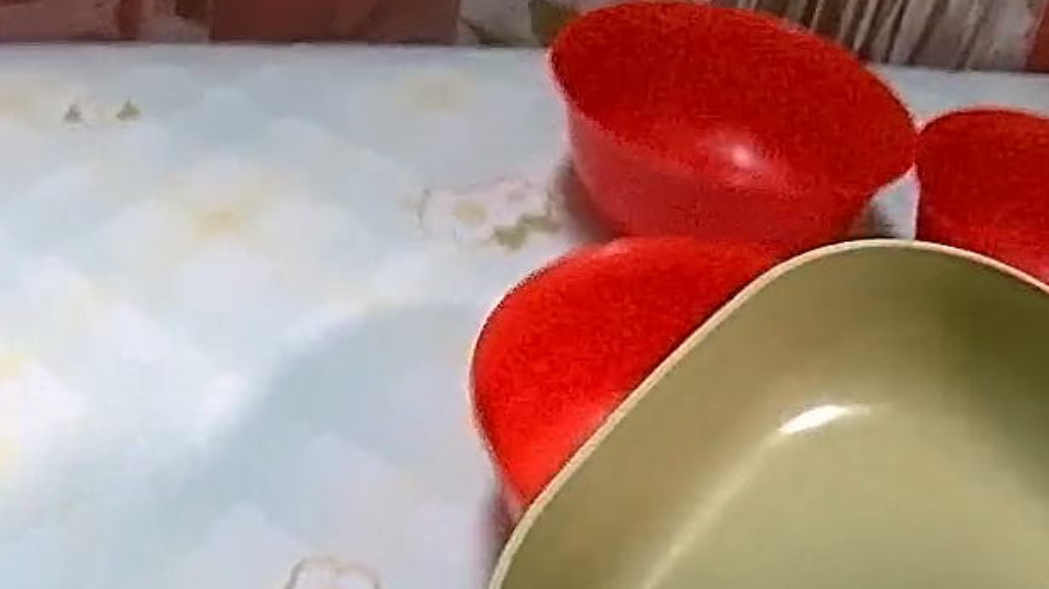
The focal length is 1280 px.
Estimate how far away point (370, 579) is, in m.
0.28
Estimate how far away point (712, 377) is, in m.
0.20
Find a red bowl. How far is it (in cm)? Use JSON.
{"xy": [705, 118], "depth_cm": 40.1}
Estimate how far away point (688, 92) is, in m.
0.40
